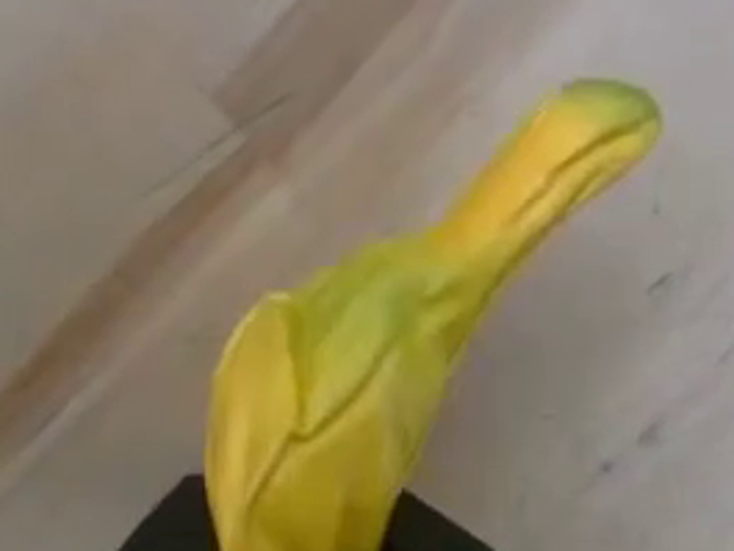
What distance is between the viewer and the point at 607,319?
0.126 meters

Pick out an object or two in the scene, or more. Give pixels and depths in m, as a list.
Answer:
- curved yellow plastic banana (347,444): 0.085 m

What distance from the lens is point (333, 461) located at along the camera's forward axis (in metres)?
0.084

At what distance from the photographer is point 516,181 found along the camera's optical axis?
0.321 ft

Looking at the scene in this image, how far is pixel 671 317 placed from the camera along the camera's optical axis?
5.12 inches

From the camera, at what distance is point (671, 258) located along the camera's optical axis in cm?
12.8

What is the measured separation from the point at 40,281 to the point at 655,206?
0.079 m

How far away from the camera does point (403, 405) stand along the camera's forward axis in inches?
3.48

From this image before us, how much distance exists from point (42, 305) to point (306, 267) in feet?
0.104

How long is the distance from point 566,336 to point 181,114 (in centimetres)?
5.9

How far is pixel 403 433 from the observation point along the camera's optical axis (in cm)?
8.8

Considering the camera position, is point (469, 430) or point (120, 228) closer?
point (120, 228)

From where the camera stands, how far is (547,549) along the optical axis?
129 millimetres

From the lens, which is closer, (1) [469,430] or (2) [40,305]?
(2) [40,305]

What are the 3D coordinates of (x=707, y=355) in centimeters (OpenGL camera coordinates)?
(4.6, -1.2, -13.3)

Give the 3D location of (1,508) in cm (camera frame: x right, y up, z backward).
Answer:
(-4.4, -2.8, -10.0)

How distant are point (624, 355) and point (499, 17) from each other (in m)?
0.048

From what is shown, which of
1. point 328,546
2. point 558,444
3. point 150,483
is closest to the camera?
point 328,546
